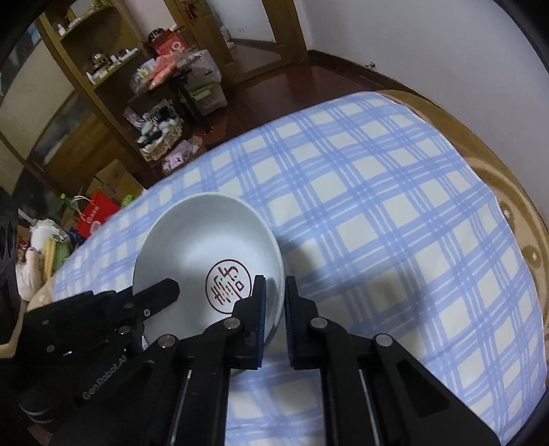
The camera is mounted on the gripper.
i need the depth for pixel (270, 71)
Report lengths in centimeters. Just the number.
150.1
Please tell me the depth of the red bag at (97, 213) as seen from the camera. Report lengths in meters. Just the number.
0.746
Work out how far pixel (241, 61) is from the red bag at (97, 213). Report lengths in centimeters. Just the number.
156.2
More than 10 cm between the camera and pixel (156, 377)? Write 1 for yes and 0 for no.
0
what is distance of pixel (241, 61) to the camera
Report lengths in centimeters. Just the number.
135.6
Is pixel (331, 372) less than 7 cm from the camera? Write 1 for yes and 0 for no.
1
